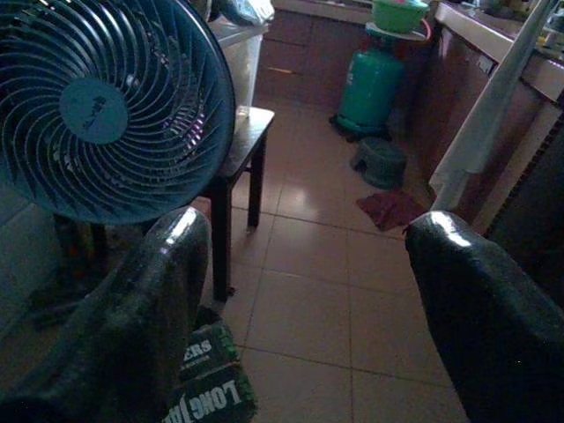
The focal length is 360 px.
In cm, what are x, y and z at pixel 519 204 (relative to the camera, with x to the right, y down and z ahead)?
(63.8, -0.8, 96.3)

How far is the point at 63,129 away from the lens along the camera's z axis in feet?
1.081

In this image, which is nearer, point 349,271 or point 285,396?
point 285,396

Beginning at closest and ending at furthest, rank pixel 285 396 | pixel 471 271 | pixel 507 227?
pixel 471 271, pixel 285 396, pixel 507 227

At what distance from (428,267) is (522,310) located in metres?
0.026

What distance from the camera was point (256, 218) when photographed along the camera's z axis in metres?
1.196

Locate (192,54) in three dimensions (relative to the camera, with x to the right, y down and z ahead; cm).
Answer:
(-8.1, -13.7, 32.0)

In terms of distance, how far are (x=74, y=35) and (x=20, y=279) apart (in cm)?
71.2

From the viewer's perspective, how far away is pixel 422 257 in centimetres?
8.8

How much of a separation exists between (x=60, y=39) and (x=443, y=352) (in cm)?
36.3

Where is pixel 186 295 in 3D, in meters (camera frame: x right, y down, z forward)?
(-0.022, 0.020, 0.081)

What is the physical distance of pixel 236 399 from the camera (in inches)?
25.47

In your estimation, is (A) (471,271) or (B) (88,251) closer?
(A) (471,271)

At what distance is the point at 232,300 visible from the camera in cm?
96.2

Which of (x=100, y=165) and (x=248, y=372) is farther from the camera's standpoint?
(x=248, y=372)

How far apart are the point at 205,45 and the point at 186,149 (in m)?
0.098

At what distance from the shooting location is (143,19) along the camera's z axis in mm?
307

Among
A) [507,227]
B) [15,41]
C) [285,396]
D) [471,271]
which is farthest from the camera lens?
[507,227]

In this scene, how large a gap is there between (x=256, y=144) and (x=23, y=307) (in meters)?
0.661

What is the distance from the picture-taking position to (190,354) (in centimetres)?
68.1

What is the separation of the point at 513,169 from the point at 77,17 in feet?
3.481

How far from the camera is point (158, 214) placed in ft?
1.226

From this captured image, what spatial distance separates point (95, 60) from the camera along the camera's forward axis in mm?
310
